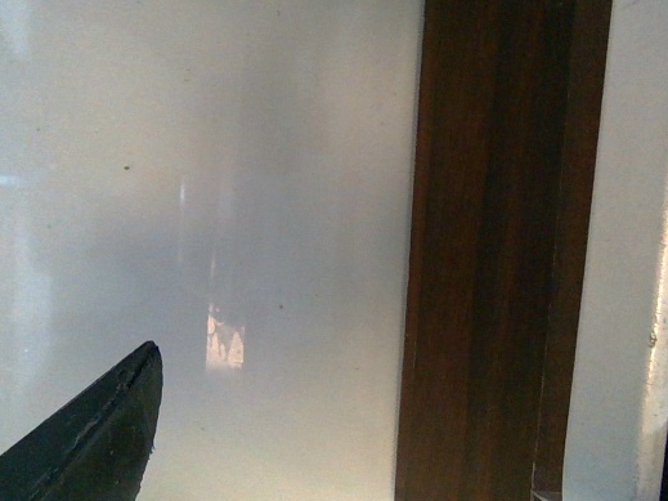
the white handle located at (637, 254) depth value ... 8 centimeters
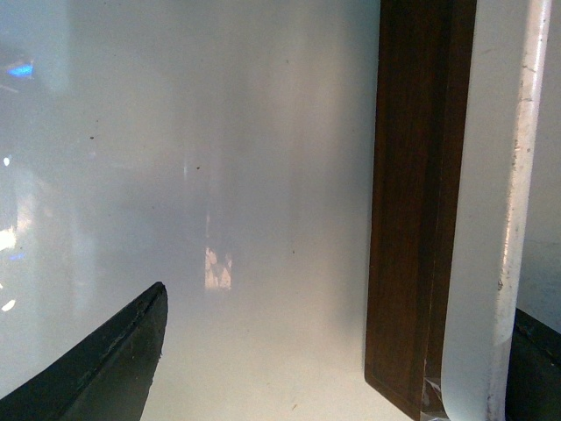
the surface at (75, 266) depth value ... 18 centimeters
